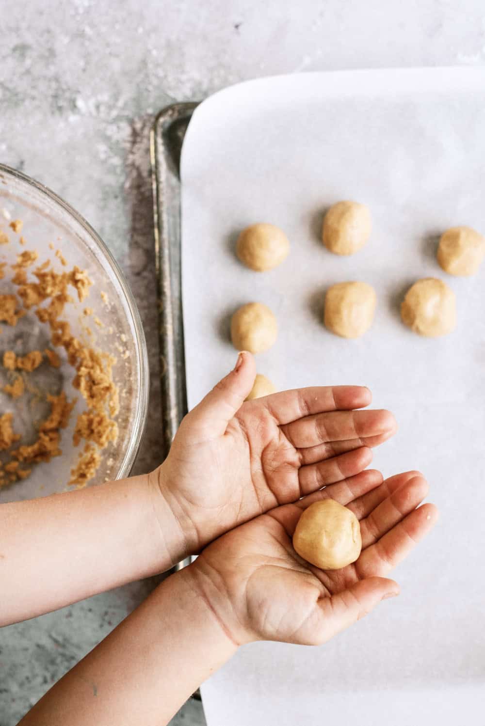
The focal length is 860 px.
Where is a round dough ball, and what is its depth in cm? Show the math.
Pixel: (328, 535)
Edges: (309, 506), (346, 565)
Size in the image = sqrt((346 - 309)**2 + (565 - 506)**2) = 70 px
True size ~ 3.3 cm
Distance = focal length * true size / size in the image = 860 * 3.3 / 70 = 40.5 cm
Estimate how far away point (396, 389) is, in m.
0.524
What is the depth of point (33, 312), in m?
0.521
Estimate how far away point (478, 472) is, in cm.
51.8
